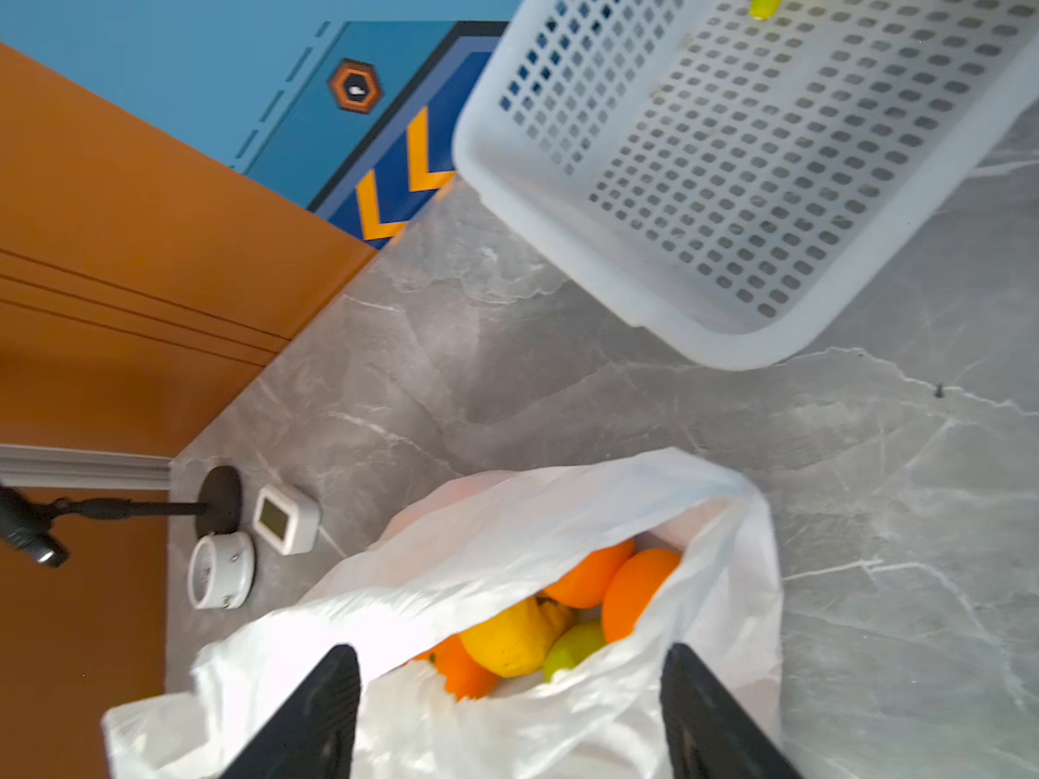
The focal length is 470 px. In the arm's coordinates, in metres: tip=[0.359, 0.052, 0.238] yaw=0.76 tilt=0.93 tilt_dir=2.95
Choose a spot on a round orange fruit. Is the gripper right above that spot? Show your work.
Round orange fruit: at (581, 589)
Spot straight below the gripper: (742, 574)
Error right in the picture: about -0.072 m
Error up in the picture: about -0.007 m
Picture right, in the arm's axes = (cos(yaw), sin(yaw)) = (cos(0.76), sin(0.76)) = (0.725, 0.689)
Picture up, in the arm's axes = (-sin(yaw), cos(yaw)) = (-0.689, 0.725)
Move = error right * picture right + error up * picture up = -0.072 * (0.725, 0.689) + (-0.007) * (-0.689, 0.725) = (-0.047, -0.055) m
Goal = tip + move = (0.359, 0.052) + (-0.047, -0.055) = (0.312, -0.003) m
Length of the move = sqrt((-0.047)^2 + (-0.055)^2) = 0.072 m
Lined up (within 0.02 m)? 0.072 >= 0.02, so no
